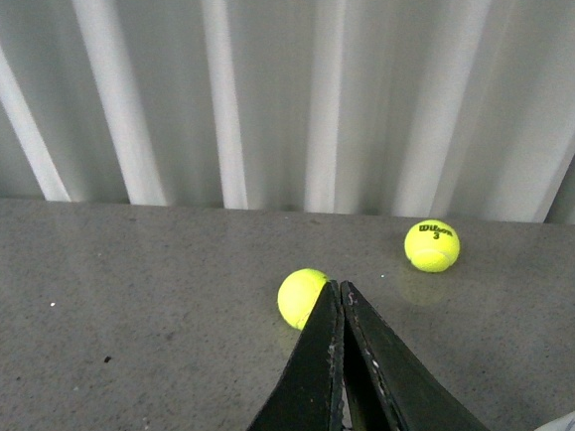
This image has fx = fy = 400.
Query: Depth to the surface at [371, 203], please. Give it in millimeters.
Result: 651
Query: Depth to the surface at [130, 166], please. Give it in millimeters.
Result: 607
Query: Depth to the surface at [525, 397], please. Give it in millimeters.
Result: 387
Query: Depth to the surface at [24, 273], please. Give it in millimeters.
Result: 511
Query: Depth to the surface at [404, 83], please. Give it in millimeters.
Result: 533
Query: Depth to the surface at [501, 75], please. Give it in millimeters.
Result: 517
